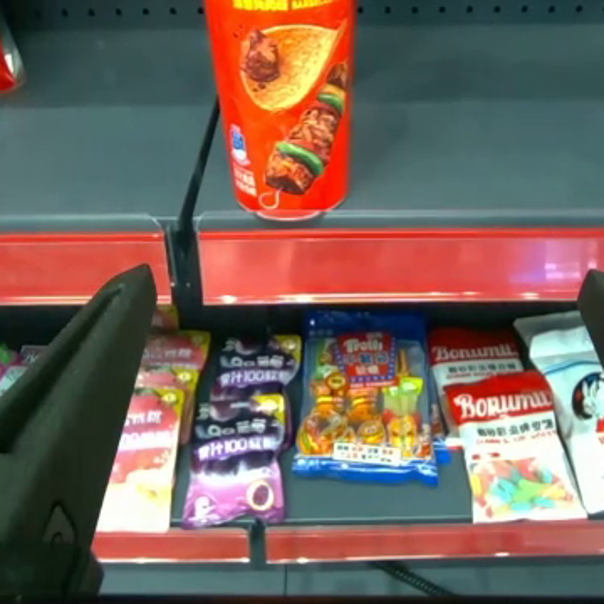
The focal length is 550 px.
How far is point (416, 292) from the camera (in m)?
0.30
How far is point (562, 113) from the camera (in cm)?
37.7
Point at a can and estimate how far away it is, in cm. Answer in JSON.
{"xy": [281, 39], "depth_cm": 22.8}
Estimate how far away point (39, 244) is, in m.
0.29
